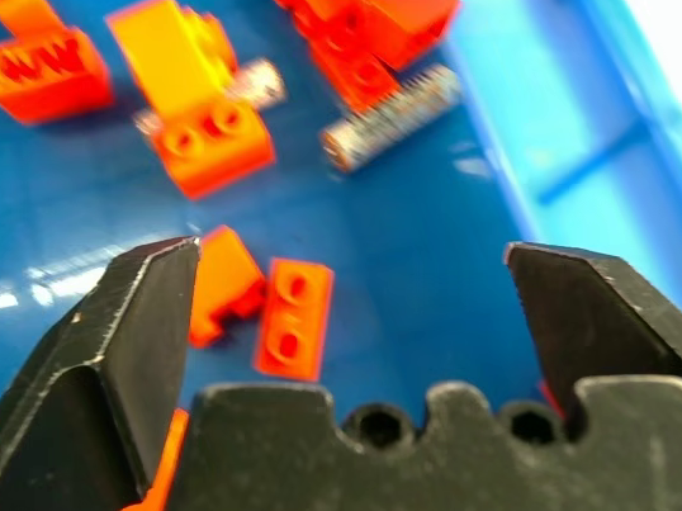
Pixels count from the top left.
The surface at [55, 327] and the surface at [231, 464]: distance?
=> Approx. 3.4 centimetres
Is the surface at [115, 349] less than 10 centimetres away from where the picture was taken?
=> Yes
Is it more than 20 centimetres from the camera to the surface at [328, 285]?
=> No
